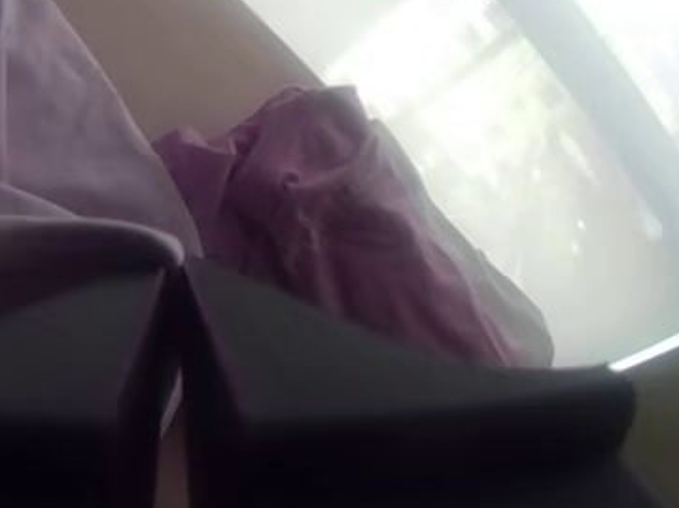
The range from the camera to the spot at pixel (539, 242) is 85 centimeters.
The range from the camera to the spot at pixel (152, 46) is 46 centimeters.
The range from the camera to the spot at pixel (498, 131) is 78 centimeters.
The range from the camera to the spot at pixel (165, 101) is 45 centimeters.
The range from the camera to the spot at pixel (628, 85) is 69 centimeters.
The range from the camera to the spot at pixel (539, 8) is 67 centimeters.
